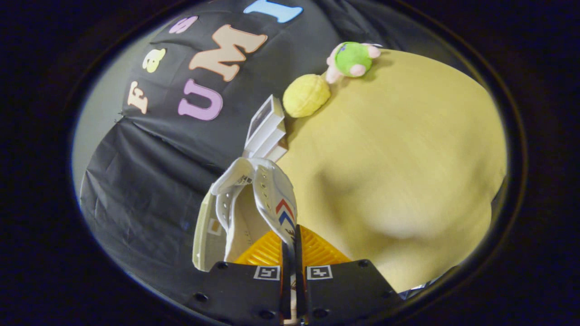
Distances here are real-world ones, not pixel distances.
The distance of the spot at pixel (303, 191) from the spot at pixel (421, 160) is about 248 mm.
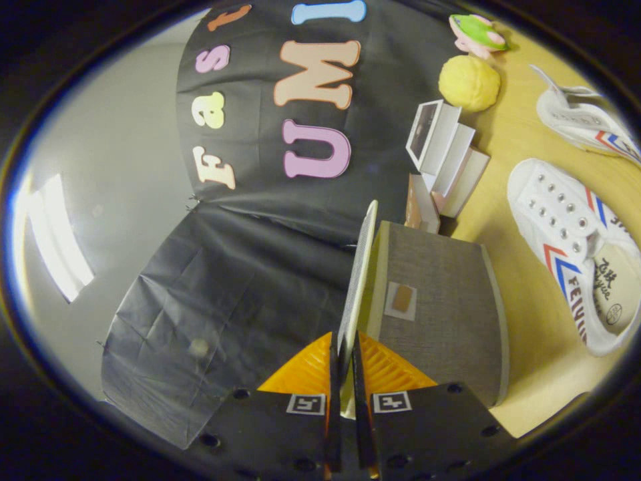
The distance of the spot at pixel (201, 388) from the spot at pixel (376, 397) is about 1048 mm.
